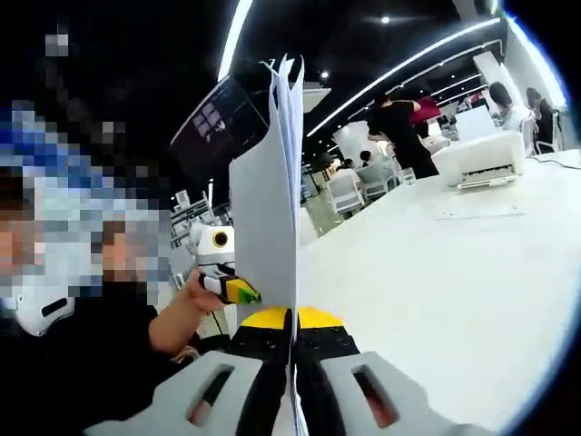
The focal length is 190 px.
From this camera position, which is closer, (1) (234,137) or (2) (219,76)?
(1) (234,137)

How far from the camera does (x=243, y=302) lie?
0.205 metres

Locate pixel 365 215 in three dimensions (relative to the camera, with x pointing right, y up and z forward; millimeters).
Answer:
(324, 24, 794)

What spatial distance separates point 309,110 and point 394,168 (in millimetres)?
2044

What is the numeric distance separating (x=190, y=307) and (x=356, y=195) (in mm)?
2760

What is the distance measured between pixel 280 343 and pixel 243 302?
15.4 centimetres

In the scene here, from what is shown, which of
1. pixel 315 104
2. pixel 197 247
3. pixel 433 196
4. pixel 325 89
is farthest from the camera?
pixel 315 104

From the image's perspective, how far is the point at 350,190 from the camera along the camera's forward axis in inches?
109.10

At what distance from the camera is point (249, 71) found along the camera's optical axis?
81.54 inches

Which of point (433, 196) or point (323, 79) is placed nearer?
point (433, 196)

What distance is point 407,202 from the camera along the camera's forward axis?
2.228 ft

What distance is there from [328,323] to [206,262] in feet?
0.796

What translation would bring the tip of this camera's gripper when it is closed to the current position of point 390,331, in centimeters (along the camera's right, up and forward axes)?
(12.1, -9.2, 7.0)

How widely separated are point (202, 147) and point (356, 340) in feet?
3.350

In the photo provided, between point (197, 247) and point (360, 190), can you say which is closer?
point (197, 247)

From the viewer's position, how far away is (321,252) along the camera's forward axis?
2.047 ft

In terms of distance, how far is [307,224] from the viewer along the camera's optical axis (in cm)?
219.9

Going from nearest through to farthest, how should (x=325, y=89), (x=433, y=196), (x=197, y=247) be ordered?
1. (x=197, y=247)
2. (x=433, y=196)
3. (x=325, y=89)

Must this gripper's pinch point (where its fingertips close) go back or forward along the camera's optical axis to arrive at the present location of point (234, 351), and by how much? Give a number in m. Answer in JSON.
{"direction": "back", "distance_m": 0.069}

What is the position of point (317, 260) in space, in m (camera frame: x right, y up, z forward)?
(0.080, -0.120, 0.578)

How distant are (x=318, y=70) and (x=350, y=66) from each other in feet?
2.293

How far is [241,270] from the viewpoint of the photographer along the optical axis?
0.228 m

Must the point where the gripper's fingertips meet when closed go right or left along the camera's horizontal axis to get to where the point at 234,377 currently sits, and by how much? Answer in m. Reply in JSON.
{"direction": "left", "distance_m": 0.030}

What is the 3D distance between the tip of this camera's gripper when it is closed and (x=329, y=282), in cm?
30.9

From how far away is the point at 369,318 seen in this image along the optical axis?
0.244 metres

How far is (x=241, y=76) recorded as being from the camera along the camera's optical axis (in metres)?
2.129

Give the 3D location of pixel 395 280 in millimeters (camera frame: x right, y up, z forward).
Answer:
(189, -107, 299)
